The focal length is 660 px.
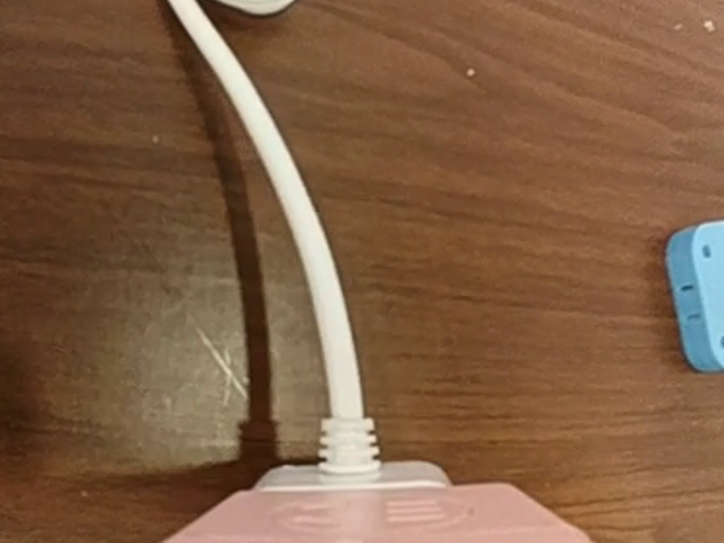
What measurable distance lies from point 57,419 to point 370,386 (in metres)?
0.095

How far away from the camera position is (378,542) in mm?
83

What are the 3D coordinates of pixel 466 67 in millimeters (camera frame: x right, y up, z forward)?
(40, 79, 242)

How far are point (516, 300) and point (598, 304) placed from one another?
0.040 meters

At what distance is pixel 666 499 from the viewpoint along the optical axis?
242 millimetres

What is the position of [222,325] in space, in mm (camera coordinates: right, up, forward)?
(-41, -16, 189)

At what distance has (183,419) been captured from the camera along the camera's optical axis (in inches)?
7.09

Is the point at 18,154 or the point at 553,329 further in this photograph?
the point at 553,329

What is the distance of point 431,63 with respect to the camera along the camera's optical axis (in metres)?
0.236

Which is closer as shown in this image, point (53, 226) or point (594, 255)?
point (53, 226)

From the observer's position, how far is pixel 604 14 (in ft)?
0.921

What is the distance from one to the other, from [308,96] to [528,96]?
9.3 centimetres

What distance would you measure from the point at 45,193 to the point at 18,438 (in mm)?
71

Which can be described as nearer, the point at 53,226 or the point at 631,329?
the point at 53,226

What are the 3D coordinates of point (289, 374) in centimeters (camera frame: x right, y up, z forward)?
(-2.2, -3.1, 19.4)

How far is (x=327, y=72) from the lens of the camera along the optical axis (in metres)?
0.218

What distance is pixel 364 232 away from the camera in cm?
21.2

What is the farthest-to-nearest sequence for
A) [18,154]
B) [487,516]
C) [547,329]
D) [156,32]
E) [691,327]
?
1. [691,327]
2. [547,329]
3. [156,32]
4. [18,154]
5. [487,516]

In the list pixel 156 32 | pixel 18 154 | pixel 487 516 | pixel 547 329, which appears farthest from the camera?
pixel 547 329

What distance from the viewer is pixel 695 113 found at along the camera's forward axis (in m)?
0.293

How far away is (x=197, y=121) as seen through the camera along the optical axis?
0.198 m

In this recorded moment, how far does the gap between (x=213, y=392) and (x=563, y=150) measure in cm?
16.4
